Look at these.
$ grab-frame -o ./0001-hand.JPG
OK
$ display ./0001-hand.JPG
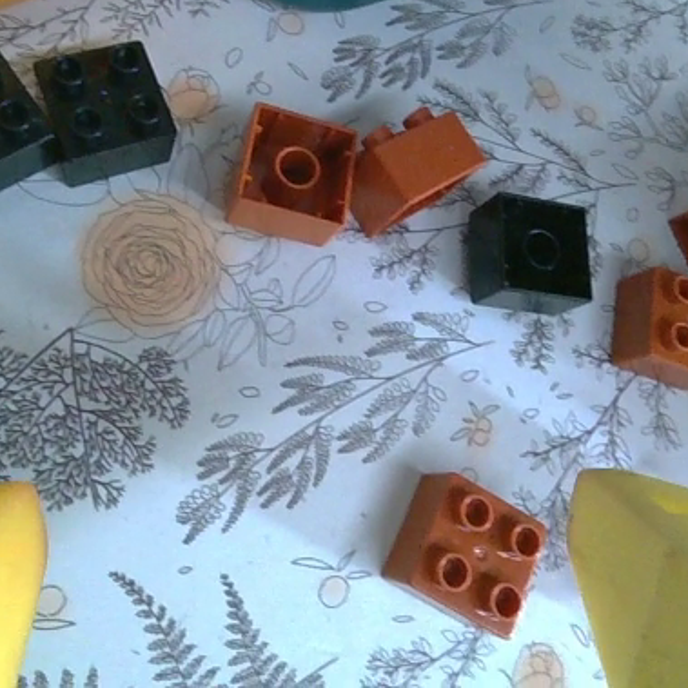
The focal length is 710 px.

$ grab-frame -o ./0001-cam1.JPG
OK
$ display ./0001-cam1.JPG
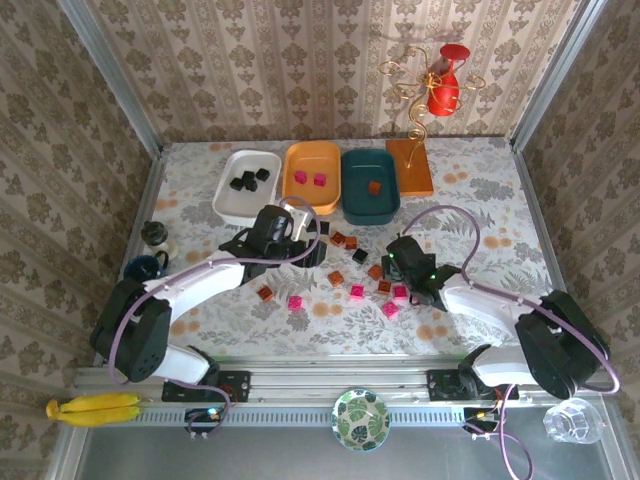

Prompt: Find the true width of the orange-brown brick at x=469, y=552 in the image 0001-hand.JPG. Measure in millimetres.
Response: 36mm

